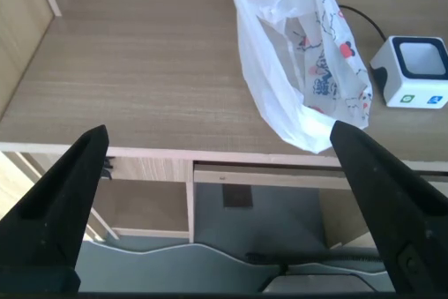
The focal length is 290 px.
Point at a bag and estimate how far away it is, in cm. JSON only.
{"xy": [303, 68], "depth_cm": 53.0}
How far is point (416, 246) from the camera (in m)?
0.08
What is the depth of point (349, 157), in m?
0.11
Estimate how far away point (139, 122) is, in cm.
46.7
